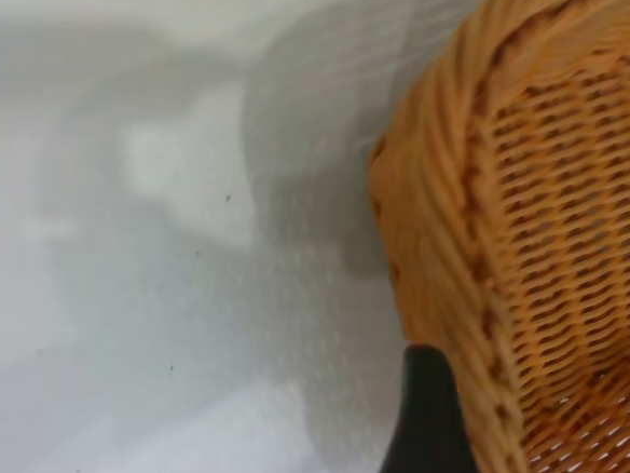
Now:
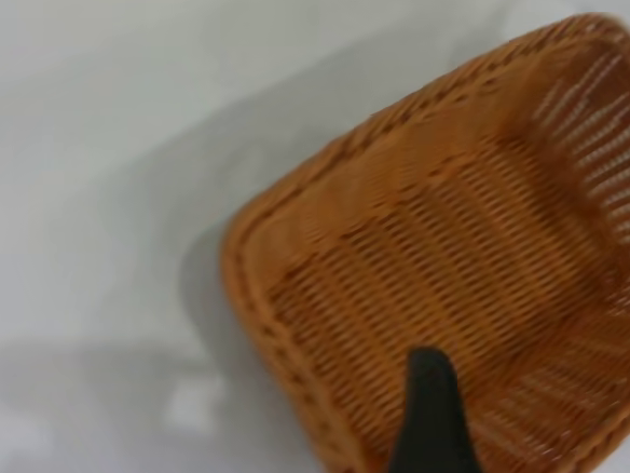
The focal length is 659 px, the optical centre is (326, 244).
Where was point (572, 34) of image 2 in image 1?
out of view
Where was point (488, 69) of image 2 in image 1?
out of view
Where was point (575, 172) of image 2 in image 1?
out of view
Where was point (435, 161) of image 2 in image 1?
out of view
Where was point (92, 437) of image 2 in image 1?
[49, 326]
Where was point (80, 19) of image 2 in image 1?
out of view
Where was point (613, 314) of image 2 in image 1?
out of view
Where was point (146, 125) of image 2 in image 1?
out of view
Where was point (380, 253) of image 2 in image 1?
[568, 134]
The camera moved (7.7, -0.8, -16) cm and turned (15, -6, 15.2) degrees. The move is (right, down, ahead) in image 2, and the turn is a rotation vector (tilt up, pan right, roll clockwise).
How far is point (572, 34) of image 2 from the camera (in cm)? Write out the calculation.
Same point in image 1: out of view, so can't triangulate
Depth by eye ≈ 37.9 cm
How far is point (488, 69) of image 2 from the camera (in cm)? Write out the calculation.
Same point in image 1: out of view, so can't triangulate
Depth by eye ≈ 36.6 cm
